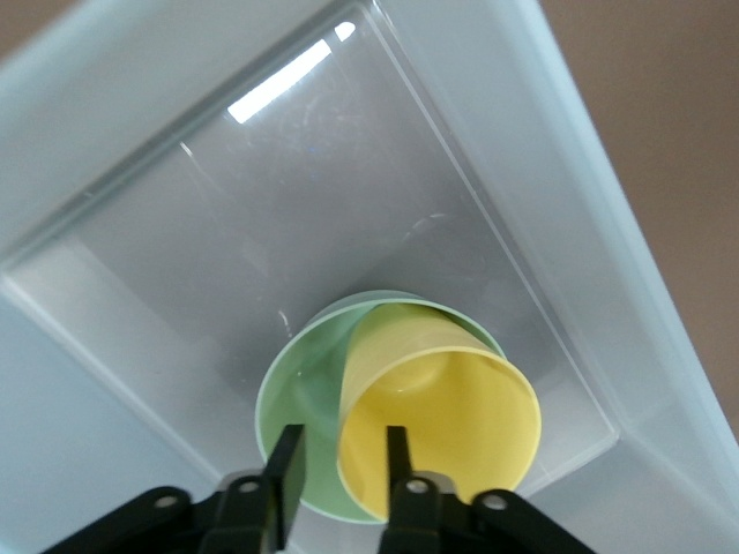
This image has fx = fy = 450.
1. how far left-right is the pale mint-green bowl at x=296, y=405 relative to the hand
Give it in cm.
Left 3.0 centimeters.
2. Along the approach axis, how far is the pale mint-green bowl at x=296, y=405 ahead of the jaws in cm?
About 7.1 centimeters.
